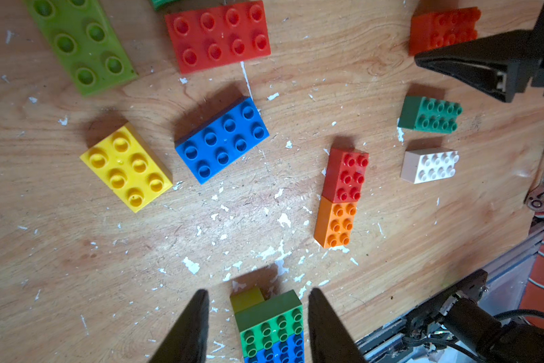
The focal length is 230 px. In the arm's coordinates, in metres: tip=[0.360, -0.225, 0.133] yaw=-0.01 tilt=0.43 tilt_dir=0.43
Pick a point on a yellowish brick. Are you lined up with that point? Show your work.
Yellowish brick: at (246, 298)
Spot straight below the gripper: (207, 197)
Error right in the image ≈ 0.030 m
Error up in the image ≈ -0.107 m
Image right, in the arm's axes = (cos(yaw), sin(yaw)) = (cos(-0.01), sin(-0.01)) = (1.000, -0.010)
Image up, in the arm's axes = (-sin(yaw), cos(yaw)) = (0.010, 1.000)
Move = error right * image right + error up * image up = 0.030 * (1.000, -0.010) + (-0.107) * (0.010, 1.000) = (0.029, -0.107) m
Target = tip + move = (0.360, -0.225) + (0.029, -0.107) = (0.389, -0.332) m
Length of the move = sqrt(0.029^2 + (-0.107)^2) = 0.111 m
Lined up (within 0.02 m)? 0.111 >= 0.02, so no
